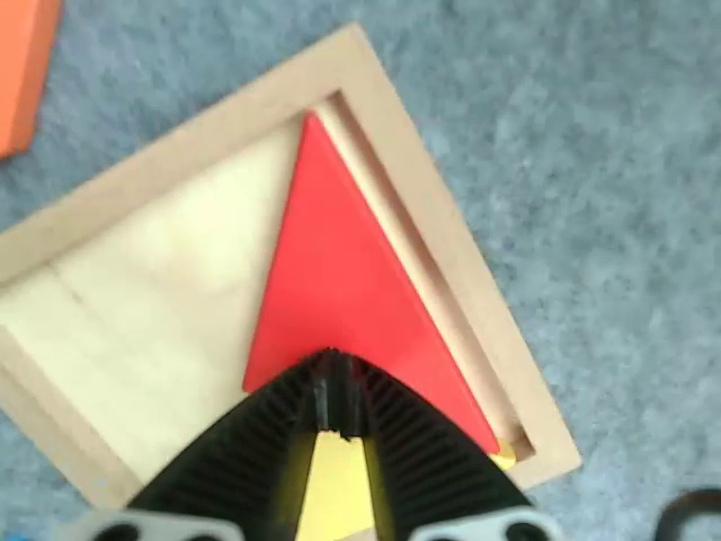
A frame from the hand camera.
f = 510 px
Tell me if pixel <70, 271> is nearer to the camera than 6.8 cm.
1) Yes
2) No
2

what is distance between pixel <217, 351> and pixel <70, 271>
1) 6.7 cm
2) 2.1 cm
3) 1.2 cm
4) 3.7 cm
4

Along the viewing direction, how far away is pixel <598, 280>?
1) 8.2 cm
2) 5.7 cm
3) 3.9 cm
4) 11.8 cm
4

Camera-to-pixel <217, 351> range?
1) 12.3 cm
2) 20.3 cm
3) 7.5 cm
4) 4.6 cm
1

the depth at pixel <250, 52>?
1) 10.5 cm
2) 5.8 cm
1

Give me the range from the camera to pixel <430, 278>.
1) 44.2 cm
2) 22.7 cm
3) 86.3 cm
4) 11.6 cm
4

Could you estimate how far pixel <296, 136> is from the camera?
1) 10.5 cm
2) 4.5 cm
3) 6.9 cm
1

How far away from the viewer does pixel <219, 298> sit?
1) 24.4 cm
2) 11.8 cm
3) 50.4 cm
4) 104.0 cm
2

